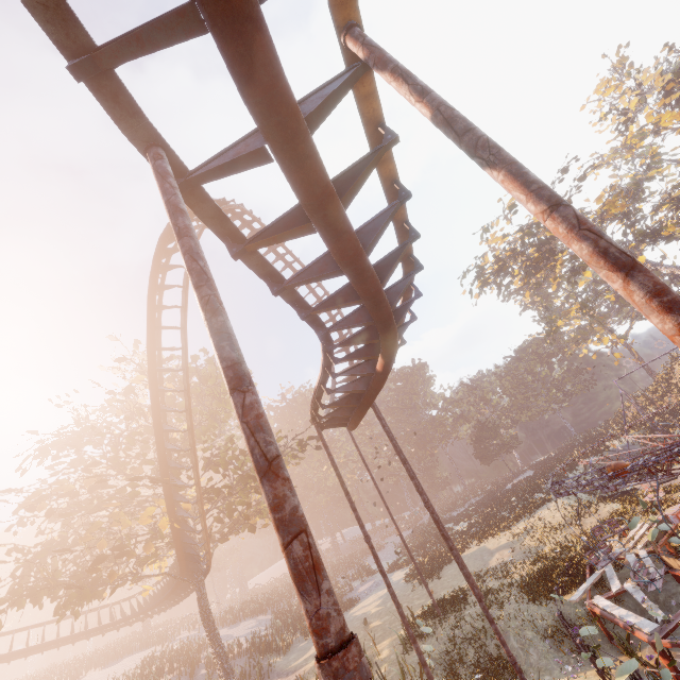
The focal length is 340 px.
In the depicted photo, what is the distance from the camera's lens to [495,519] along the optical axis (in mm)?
29156

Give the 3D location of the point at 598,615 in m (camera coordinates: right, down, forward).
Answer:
(8.61, 9.18, 11.32)

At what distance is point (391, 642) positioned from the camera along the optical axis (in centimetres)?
1658

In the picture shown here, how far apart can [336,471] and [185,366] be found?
8007 mm

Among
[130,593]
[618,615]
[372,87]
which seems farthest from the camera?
[130,593]

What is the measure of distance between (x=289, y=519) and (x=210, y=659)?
33887 millimetres

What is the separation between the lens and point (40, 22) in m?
2.36

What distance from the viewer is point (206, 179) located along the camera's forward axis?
3066 millimetres

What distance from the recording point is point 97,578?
53.4 feet

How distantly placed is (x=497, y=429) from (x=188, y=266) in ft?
188

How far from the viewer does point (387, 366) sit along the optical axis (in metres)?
7.54

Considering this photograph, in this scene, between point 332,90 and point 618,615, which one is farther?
point 618,615

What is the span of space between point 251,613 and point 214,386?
1306 inches

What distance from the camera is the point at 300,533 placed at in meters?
1.60

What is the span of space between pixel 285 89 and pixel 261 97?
183 millimetres

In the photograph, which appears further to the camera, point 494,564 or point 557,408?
point 557,408

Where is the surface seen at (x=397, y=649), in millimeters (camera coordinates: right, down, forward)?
(2597, 13892, 15250)

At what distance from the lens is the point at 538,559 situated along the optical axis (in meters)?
18.0

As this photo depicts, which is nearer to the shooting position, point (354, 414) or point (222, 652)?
point (354, 414)

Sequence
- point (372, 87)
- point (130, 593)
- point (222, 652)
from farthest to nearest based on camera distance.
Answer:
point (130, 593)
point (222, 652)
point (372, 87)

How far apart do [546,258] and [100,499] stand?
4158cm

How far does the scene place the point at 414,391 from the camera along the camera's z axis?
6788 cm

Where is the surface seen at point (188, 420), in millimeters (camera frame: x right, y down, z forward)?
(-6645, 3521, 14922)
